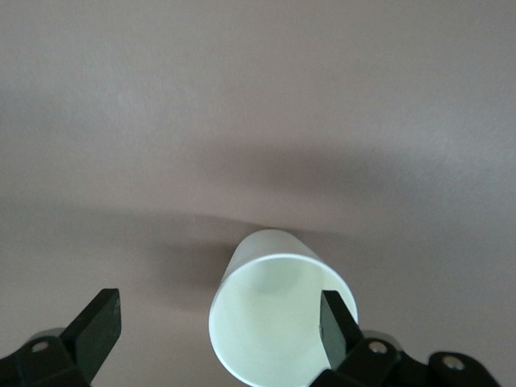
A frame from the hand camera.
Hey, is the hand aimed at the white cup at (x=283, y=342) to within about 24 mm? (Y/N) N
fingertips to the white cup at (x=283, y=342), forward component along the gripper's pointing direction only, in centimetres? 3.8 cm
